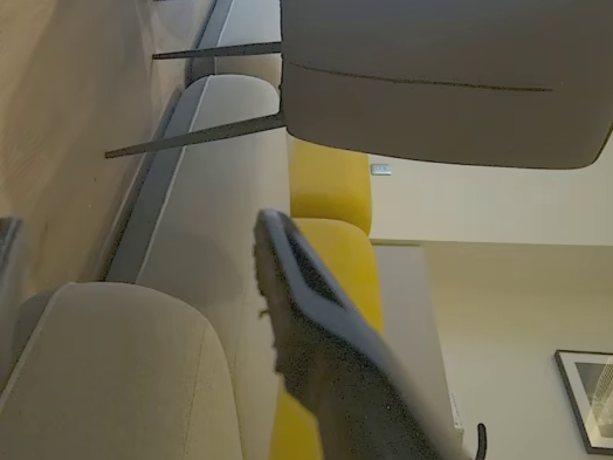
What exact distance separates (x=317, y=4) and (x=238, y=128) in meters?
0.357

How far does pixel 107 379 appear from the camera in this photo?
2.157ft

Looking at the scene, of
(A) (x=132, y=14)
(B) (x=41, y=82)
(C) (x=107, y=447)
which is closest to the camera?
(C) (x=107, y=447)

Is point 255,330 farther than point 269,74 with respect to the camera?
No

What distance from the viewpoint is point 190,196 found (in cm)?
136.3

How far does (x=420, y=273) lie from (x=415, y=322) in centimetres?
26.9

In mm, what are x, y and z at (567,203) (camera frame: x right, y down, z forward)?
(1213, -147, 3096)

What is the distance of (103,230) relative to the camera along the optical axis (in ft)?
3.968

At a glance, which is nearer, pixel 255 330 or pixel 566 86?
pixel 566 86

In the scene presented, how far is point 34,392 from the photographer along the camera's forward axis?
2.069ft

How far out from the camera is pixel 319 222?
7.719 feet

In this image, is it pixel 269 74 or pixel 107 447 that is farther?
pixel 269 74

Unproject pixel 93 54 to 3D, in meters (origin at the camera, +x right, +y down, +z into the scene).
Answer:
(-0.445, -0.373, 1.118)

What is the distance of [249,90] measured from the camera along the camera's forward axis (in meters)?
1.824

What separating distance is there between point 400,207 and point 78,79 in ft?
7.245

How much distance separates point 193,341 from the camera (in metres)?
0.745

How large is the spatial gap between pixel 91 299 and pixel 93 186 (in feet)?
1.522

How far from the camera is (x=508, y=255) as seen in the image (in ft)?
9.819

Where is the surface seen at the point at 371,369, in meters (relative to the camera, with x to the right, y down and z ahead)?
(0.008, 0.018, 0.083)

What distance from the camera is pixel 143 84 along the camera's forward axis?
58.00 inches

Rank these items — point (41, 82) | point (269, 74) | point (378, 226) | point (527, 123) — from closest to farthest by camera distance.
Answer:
point (41, 82)
point (527, 123)
point (269, 74)
point (378, 226)

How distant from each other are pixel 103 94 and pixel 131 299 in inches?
24.72

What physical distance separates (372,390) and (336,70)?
3.369 feet
